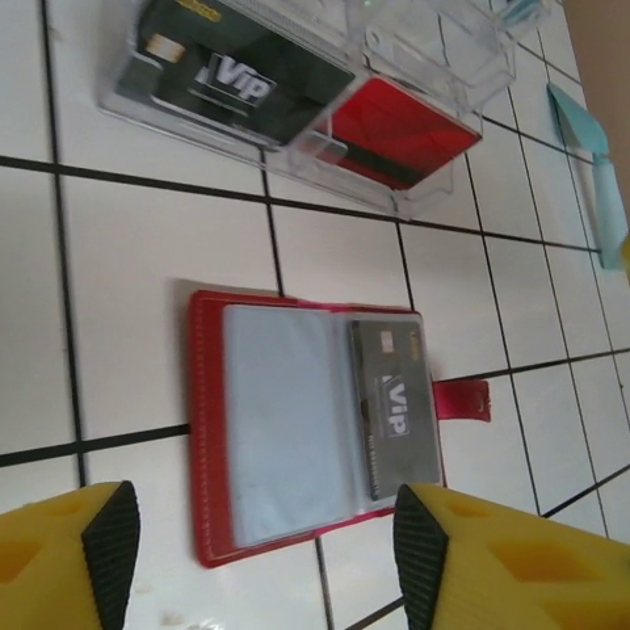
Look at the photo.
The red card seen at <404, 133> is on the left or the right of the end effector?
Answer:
Right.
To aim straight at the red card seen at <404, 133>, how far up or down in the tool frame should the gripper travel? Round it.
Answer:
Up: 4 cm.
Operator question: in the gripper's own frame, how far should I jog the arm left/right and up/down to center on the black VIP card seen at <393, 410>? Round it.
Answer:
Right: 7 cm, down: 9 cm.
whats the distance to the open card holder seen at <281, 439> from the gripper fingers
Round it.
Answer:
Roughly 12 cm.
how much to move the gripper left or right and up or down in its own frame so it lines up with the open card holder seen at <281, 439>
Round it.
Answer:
Right: 1 cm, down: 7 cm.
